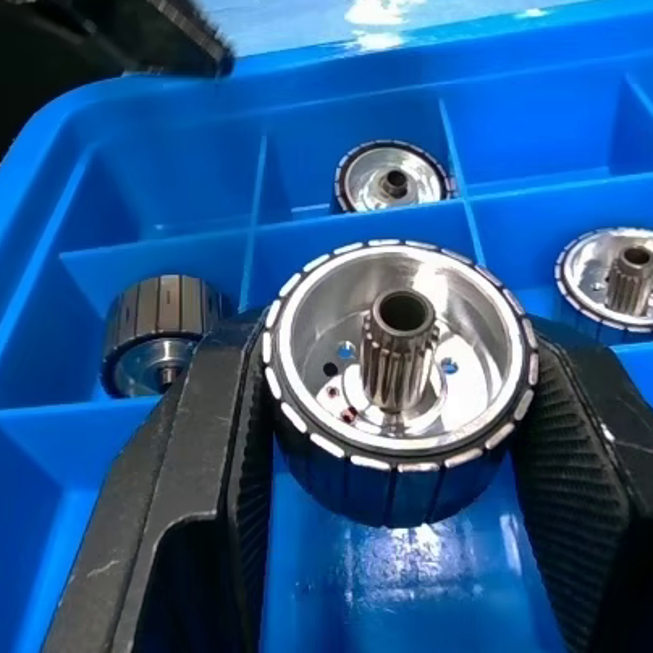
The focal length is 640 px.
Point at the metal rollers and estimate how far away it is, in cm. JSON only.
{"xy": [395, 374], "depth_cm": 7.6}
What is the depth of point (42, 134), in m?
0.172
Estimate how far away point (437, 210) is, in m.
0.149
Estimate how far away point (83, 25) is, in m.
0.091
